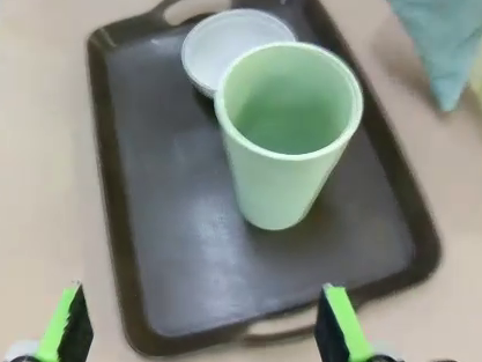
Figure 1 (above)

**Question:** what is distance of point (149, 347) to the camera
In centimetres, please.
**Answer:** 33

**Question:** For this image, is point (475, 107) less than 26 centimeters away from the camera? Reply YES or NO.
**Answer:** NO

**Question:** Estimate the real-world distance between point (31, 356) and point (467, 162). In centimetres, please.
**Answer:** 44

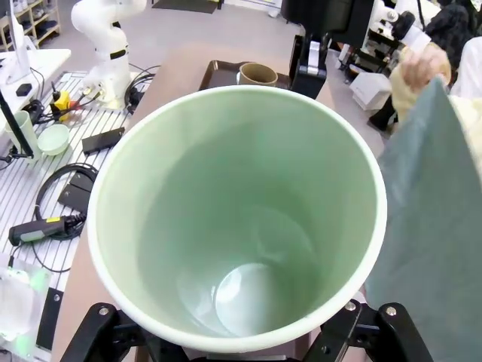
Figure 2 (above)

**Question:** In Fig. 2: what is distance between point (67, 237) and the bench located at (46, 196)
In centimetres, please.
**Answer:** 16

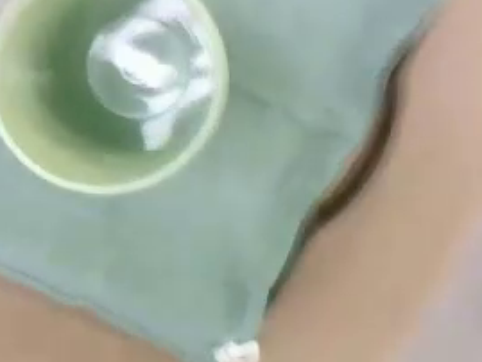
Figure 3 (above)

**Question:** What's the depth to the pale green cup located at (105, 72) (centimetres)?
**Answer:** 39

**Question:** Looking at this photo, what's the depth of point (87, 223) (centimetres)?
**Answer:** 39

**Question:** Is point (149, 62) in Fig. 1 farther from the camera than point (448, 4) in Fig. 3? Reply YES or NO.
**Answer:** YES

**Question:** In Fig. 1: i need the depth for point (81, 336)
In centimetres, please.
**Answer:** 12

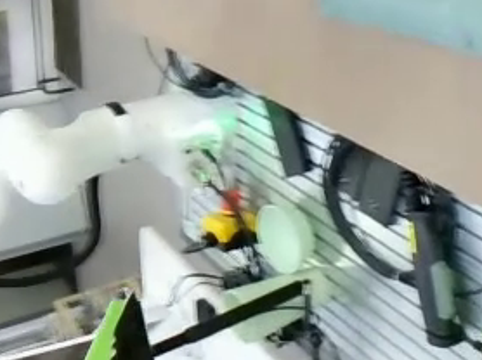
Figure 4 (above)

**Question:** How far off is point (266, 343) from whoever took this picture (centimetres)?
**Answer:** 113

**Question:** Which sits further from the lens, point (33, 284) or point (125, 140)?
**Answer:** point (33, 284)

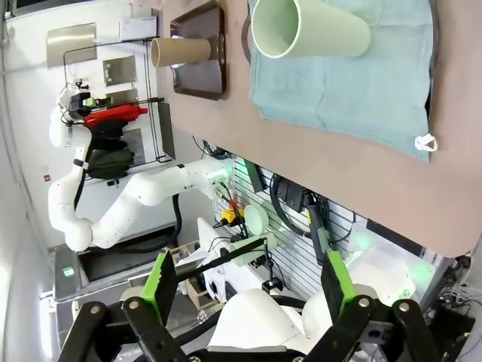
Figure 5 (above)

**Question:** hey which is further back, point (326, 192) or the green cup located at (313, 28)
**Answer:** point (326, 192)

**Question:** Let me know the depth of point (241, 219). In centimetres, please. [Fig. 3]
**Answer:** 40

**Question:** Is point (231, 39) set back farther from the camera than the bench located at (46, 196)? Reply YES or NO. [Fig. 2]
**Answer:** YES

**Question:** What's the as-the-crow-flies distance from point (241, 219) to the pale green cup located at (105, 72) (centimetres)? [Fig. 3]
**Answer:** 12

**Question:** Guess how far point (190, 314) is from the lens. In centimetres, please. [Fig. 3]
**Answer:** 40

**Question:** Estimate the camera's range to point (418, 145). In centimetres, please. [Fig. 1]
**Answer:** 42

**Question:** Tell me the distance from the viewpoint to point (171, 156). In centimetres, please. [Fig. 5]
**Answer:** 441

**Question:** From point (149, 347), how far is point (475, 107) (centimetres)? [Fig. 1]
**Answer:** 43

